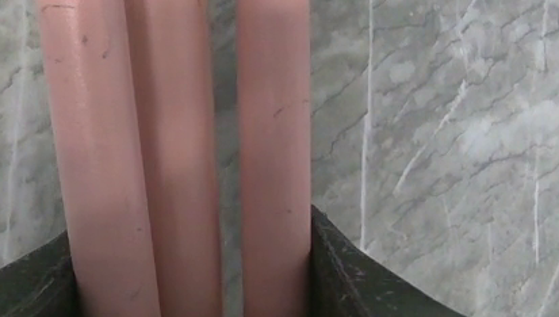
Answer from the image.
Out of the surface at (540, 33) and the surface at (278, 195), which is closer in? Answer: The surface at (278, 195)
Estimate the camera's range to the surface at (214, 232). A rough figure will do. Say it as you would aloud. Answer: Four inches
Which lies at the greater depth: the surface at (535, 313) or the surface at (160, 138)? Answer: The surface at (535, 313)
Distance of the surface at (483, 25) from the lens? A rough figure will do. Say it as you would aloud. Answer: Eight inches
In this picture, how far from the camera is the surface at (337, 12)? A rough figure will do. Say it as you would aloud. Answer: Seven inches
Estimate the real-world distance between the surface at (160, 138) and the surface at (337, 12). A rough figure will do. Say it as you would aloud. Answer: Four inches
